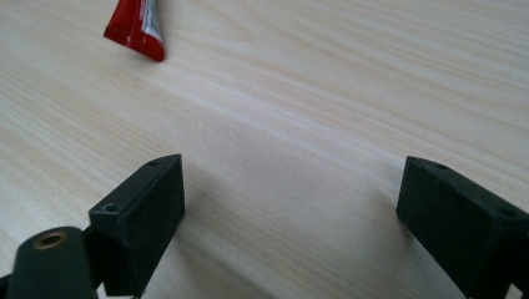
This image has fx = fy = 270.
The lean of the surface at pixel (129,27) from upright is 42 deg.
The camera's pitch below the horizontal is 64 deg.
